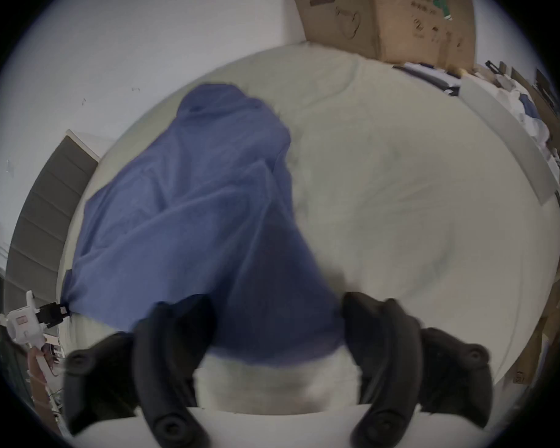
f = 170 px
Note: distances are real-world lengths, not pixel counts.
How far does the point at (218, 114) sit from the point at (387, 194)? Somewhere around 27.0 cm.
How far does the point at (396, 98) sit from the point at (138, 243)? Somewhere around 44.4 cm.
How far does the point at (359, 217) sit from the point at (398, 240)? Somewhere around 3.4 cm.
